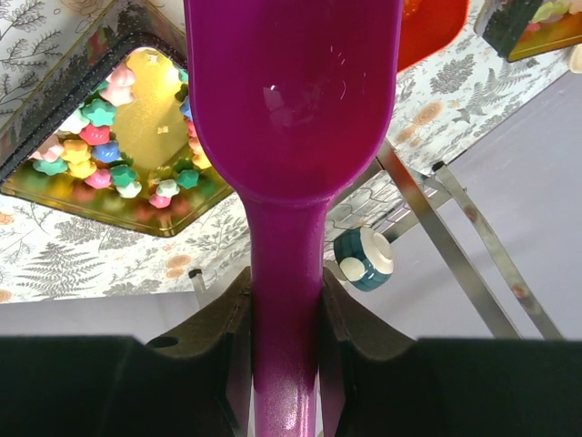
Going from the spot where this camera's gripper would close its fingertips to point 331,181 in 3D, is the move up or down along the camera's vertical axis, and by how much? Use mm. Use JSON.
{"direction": "up", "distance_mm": 30}

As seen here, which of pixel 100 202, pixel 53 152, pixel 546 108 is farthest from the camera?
pixel 546 108

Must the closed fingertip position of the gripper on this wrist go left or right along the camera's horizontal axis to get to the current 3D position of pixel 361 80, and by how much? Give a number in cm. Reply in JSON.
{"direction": "right", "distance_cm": 2.0}

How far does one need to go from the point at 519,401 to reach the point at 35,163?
359 mm

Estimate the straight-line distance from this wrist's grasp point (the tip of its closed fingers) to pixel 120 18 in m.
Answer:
0.200

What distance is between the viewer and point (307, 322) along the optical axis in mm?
109

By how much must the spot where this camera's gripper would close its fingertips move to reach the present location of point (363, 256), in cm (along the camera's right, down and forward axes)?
(11.6, 3.4, 42.3)

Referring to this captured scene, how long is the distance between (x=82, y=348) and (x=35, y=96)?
30.1cm

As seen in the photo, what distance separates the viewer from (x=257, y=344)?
0.363ft

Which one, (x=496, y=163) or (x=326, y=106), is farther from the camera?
(x=496, y=163)

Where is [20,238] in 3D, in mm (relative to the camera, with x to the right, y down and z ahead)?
(-297, 18, 387)

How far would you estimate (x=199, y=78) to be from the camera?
95 mm

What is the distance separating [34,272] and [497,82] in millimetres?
659

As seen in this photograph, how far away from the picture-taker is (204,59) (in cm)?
9.3

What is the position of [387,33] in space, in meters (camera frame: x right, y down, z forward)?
(0.025, -0.049, 0.092)

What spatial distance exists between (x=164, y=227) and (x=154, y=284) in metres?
0.246

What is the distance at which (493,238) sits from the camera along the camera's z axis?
53.8cm

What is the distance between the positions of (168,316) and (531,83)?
2.344ft

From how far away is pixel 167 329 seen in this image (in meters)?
0.664

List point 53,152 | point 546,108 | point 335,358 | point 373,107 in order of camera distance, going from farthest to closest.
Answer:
point 546,108
point 53,152
point 373,107
point 335,358

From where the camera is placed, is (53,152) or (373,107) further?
(53,152)

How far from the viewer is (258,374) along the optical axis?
113mm

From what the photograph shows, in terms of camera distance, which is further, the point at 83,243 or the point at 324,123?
the point at 83,243

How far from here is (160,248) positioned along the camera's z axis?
0.516 m

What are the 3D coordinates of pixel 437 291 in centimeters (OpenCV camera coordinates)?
(28.2, 13.3, 68.4)

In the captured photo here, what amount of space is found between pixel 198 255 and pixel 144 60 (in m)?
0.357

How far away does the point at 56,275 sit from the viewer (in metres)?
0.472
